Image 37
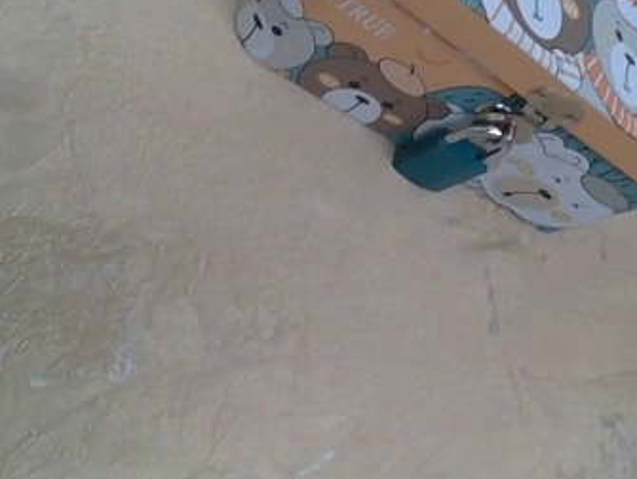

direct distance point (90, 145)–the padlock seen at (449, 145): 4.7 inches
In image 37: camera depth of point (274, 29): 9.0 inches
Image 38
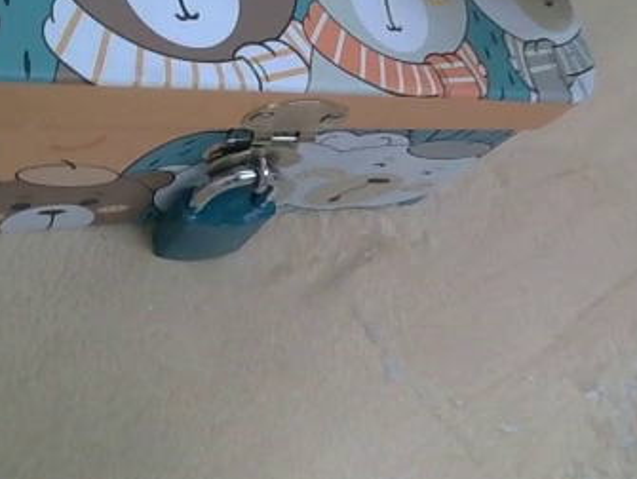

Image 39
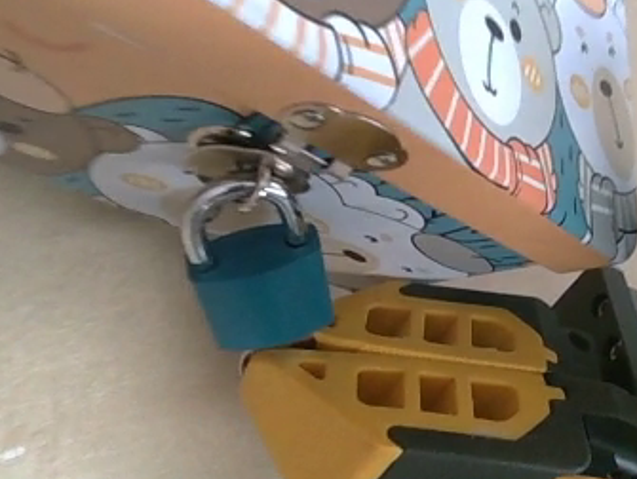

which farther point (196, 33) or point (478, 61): point (478, 61)
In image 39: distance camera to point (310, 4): 3.9 inches
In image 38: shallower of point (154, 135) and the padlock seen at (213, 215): point (154, 135)
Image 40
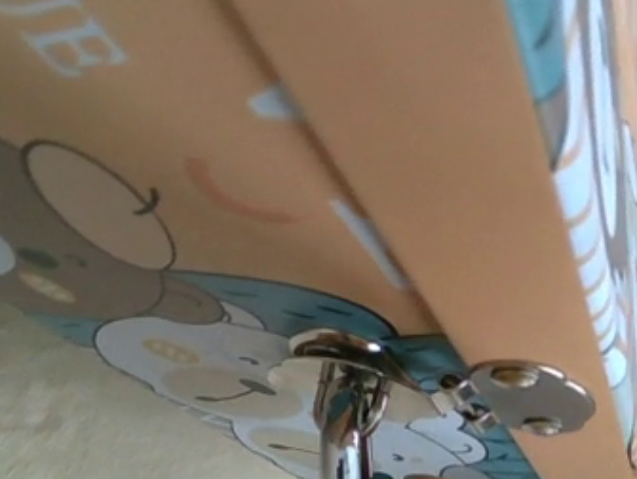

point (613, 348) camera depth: 2.7 inches
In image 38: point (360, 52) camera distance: 5.9 inches
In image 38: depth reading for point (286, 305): 8.1 inches
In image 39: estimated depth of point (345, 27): 4.1 inches
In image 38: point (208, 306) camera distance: 7.7 inches
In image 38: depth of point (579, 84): 7.2 inches
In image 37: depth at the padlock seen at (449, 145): 10.1 inches
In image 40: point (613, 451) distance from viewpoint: 3.6 inches
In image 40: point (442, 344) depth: 3.0 inches
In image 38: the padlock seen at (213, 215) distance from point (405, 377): 3.1 inches
